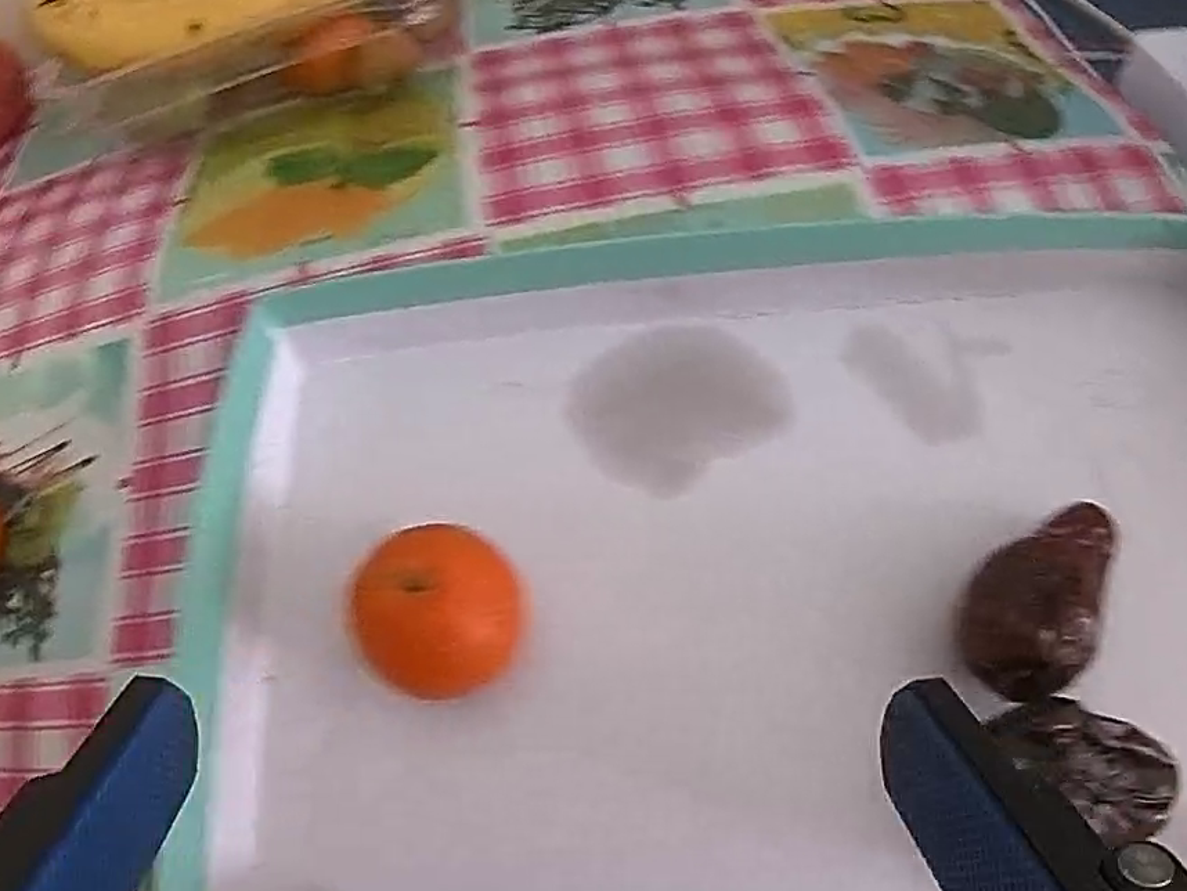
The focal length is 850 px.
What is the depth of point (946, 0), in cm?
31.3
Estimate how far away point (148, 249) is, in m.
0.294
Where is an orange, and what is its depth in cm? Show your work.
Location: (435, 608)
Edges: (387, 536), (487, 685)
Apparent span = sqrt((487 - 387)^2 + (685 - 536)^2) = 179 px
Physical span: about 3.9 cm
Distance = focal length * physical span / apparent span = 850 * 3.9 / 179 = 18.5 cm
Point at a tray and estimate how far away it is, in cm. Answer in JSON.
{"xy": [241, 605], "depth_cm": 20.5}
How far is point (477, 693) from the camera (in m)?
0.194
